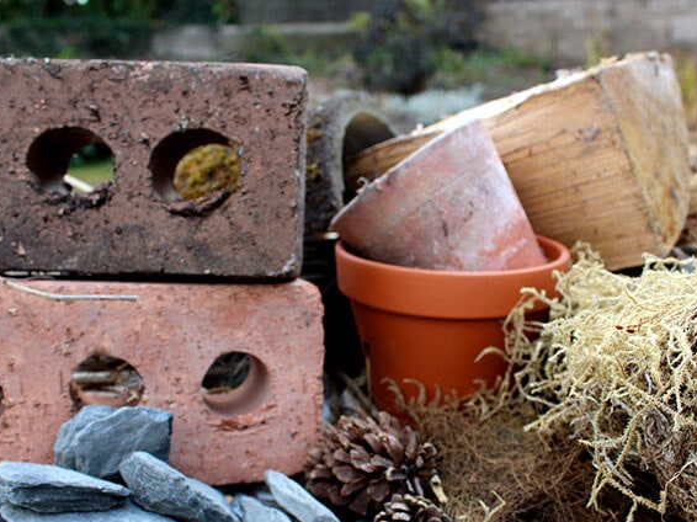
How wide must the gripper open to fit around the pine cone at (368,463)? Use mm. roughly 61 mm
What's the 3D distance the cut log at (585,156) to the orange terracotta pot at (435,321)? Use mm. Roughly 131 mm.
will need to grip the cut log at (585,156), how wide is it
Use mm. Something like 100 mm.
